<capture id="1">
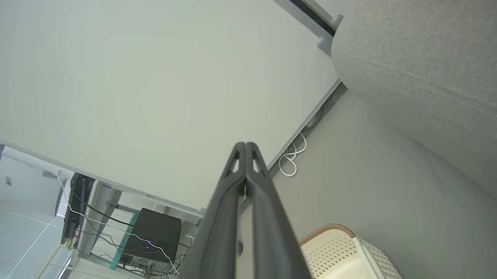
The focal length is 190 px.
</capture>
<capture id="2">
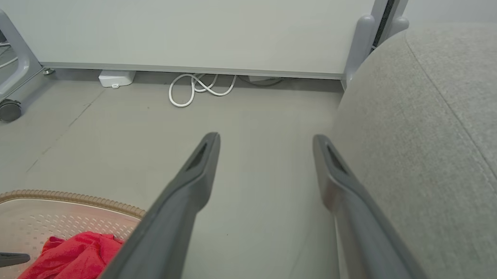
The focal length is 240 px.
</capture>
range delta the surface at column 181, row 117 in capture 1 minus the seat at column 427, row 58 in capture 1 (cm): 55.8
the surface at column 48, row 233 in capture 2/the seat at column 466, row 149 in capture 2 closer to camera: seat at column 466, row 149 in capture 2
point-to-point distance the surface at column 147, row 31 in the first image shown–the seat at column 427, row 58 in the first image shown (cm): 68.7
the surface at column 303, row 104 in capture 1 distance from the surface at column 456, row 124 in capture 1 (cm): 61.2
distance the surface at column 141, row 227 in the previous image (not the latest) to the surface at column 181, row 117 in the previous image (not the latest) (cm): 170.0
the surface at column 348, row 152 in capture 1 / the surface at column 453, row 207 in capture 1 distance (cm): 31.0
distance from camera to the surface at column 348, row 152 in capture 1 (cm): 64.6
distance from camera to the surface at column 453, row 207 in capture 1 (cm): 36.0
